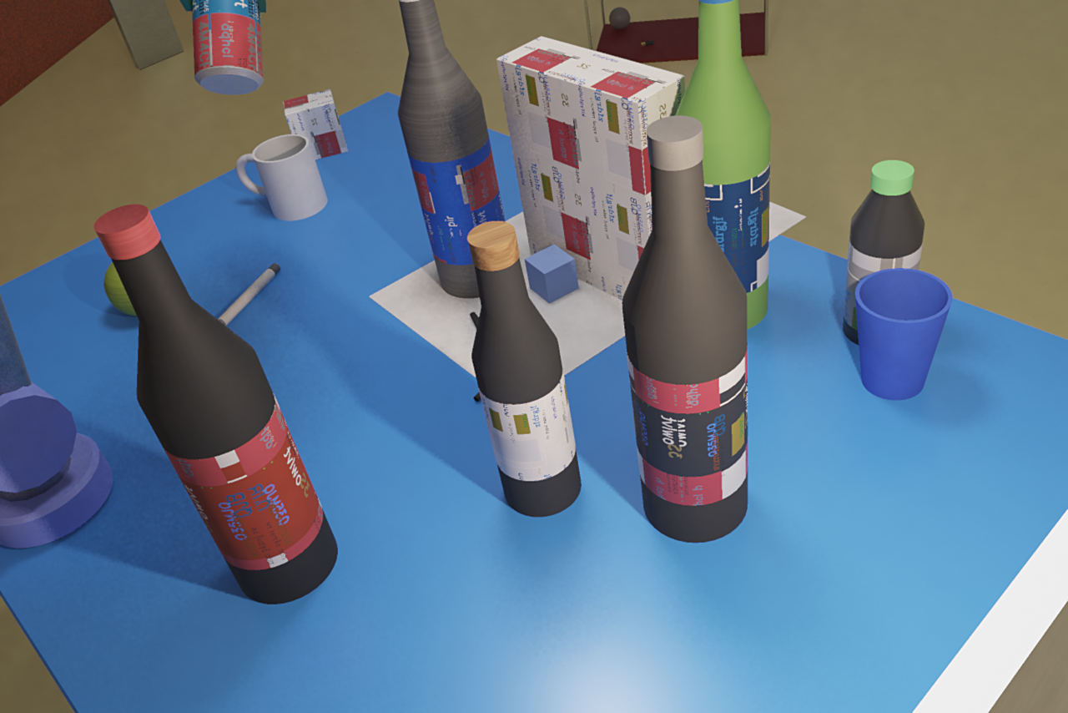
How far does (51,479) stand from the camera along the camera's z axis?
76.6 cm

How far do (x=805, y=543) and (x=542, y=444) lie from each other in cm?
19.4

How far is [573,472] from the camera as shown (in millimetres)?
710

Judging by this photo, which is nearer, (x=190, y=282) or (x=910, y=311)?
(x=910, y=311)

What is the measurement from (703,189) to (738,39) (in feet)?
0.76

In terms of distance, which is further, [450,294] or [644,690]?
[450,294]

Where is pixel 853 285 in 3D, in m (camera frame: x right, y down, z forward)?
(0.260, -0.057, 0.784)

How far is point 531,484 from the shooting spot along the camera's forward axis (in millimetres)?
695

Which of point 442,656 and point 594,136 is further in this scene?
point 594,136

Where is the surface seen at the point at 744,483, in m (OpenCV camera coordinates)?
(0.146, 0.088, 0.668)

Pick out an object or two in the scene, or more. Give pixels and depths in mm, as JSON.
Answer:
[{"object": "box", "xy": [316, 123], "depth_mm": 1197}, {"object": "bottle", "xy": [687, 351], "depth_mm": 567}]

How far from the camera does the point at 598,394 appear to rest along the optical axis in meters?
0.81

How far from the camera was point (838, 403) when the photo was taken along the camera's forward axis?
763 millimetres

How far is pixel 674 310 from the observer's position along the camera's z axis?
55.7cm

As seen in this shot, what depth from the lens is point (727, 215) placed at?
77.1 cm

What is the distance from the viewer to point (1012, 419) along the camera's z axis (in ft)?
2.38

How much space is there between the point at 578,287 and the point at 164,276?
46.1 centimetres

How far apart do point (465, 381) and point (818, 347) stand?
30.6cm
